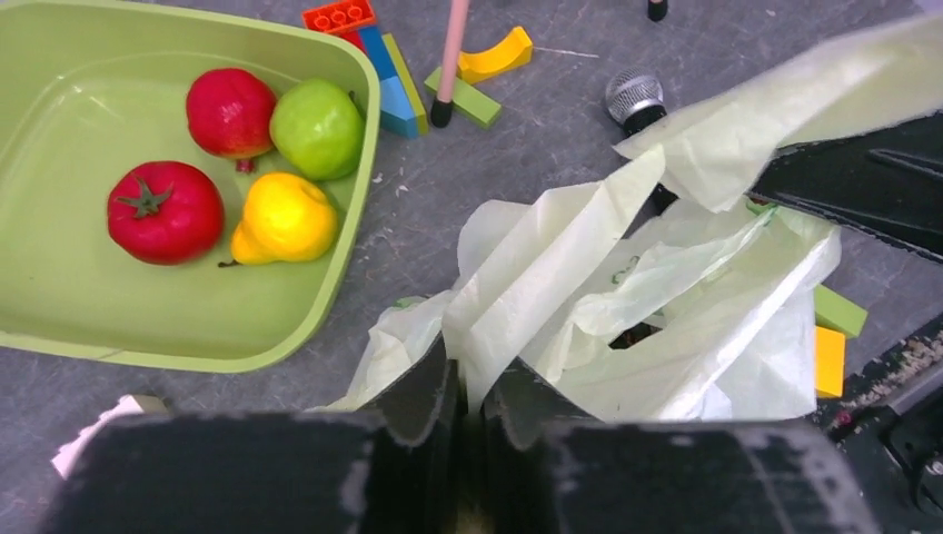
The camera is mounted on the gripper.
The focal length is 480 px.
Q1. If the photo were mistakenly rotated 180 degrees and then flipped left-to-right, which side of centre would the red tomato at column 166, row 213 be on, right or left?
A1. left

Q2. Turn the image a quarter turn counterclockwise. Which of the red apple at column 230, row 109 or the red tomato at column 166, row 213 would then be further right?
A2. the red tomato

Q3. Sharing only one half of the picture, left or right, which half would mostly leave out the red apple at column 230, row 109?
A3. right

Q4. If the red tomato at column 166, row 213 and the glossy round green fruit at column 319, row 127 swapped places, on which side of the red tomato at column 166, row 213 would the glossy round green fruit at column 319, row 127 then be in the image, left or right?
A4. left

